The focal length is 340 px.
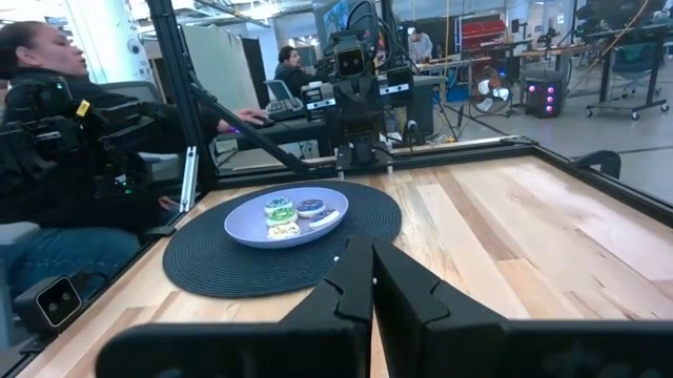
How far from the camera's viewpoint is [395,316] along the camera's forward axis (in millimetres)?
75

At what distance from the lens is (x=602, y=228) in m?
0.43

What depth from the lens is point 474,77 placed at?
4.10 meters

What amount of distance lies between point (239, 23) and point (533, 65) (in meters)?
3.46

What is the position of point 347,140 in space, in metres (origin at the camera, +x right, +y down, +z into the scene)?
(0.023, -0.113, 0.761)

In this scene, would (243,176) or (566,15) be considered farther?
(566,15)

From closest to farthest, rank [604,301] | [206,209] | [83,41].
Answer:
[604,301], [206,209], [83,41]

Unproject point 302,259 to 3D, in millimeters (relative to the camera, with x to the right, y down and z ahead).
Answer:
(-46, 91, 451)

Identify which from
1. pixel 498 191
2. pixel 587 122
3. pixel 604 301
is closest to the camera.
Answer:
pixel 604 301

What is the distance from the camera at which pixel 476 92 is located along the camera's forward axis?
13.580ft

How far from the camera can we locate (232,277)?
0.43 m

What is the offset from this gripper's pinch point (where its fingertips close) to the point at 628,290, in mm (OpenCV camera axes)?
(272, 78, 219)

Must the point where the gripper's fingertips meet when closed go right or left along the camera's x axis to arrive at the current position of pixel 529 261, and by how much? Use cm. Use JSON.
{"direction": "right", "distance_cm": 21.1}

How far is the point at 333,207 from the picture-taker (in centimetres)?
57.1

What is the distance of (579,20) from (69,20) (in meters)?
5.24

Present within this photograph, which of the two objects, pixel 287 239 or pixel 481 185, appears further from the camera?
pixel 481 185

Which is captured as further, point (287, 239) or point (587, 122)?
point (587, 122)

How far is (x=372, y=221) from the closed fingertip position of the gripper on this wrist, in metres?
0.42

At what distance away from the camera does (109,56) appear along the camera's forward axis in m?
3.09

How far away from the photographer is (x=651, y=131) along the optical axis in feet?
9.98

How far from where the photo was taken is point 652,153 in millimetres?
2760

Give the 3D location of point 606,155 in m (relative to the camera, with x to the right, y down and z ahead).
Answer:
(0.464, -0.061, 0.583)

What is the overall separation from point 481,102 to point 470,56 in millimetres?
563

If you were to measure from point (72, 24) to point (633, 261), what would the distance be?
13.715 ft

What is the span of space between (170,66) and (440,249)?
2.086ft

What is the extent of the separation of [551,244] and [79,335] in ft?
1.82

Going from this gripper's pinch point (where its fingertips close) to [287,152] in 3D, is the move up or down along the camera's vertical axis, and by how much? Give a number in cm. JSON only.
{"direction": "up", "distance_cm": 10.3}
